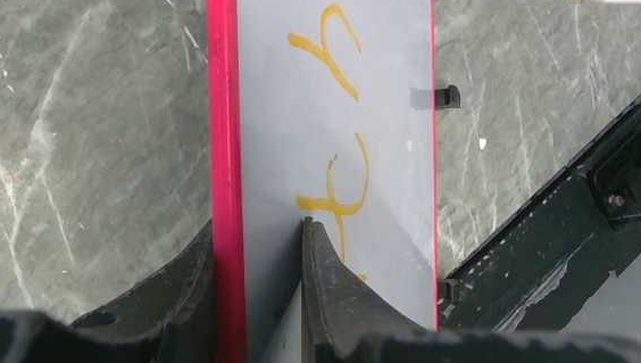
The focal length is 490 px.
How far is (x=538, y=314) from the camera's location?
0.46 meters

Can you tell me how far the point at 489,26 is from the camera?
0.43 m

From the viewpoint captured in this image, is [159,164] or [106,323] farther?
[159,164]

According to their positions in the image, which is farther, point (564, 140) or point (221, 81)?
point (564, 140)

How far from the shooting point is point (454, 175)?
419 millimetres

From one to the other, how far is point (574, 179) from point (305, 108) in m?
0.41

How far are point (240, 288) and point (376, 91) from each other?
0.12 metres

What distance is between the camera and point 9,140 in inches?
10.75

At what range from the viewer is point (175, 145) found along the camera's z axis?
31.6cm

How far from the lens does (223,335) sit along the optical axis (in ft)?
0.36

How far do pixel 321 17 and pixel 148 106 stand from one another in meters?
0.19

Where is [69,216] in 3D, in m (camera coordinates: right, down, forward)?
(-0.153, 0.021, 0.289)

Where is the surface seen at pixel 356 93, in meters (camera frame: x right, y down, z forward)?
(0.013, -0.034, 0.189)

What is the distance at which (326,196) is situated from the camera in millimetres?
162

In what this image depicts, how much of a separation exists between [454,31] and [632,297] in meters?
0.34

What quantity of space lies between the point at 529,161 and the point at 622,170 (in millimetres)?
116

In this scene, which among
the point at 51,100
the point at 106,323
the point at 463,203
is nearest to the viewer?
the point at 106,323

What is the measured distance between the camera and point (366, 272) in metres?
0.20

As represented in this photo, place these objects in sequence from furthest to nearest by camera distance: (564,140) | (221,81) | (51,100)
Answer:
(564,140) > (51,100) > (221,81)

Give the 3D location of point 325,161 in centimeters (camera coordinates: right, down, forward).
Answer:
(0.1, -0.7, 16.3)

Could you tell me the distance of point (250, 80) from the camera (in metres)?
0.12

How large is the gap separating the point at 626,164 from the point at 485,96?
18.4 cm

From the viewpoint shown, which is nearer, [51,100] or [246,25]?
[246,25]
